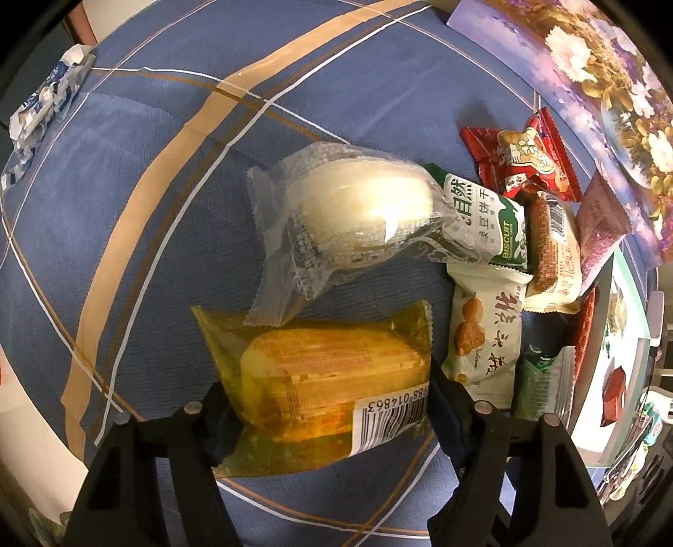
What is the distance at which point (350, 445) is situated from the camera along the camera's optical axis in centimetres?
7.8

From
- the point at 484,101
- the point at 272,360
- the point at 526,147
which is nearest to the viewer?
the point at 272,360

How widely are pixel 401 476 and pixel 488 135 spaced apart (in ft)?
0.75

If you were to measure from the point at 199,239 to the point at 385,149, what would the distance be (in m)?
0.12

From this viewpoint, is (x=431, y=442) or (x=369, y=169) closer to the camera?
(x=369, y=169)

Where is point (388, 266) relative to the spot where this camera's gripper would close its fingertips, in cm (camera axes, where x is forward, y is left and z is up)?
(0.3, -2.8, 4.6)

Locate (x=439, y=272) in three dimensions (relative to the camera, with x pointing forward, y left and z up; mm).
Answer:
(138, -59, 9)

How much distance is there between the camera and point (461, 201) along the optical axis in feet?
0.39

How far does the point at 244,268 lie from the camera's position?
0.12m

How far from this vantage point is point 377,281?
13.2 cm

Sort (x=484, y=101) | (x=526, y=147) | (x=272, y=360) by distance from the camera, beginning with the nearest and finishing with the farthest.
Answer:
(x=272, y=360)
(x=526, y=147)
(x=484, y=101)

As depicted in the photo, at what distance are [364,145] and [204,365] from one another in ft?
0.50

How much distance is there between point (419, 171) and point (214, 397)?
114 mm

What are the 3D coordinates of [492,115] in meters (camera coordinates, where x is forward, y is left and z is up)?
(0.161, -0.141, 0.155)

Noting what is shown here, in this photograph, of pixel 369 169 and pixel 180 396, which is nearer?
pixel 369 169

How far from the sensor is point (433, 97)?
151 mm

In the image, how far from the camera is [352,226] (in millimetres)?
85

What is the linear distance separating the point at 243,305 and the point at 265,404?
2.42 inches

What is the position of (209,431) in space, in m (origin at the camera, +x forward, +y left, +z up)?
(0.065, 0.040, -0.045)

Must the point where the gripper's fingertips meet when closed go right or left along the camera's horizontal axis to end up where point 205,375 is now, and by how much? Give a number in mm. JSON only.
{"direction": "left", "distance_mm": 67}

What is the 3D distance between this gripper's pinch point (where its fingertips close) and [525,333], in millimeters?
136

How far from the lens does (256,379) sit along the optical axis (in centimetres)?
7.3

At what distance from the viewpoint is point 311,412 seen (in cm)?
7.3

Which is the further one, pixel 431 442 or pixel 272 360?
pixel 431 442

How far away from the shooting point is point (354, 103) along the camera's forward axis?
140 mm

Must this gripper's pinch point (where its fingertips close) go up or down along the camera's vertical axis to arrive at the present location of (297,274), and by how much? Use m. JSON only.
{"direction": "up", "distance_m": 0.040}

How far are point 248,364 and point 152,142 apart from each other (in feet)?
0.52
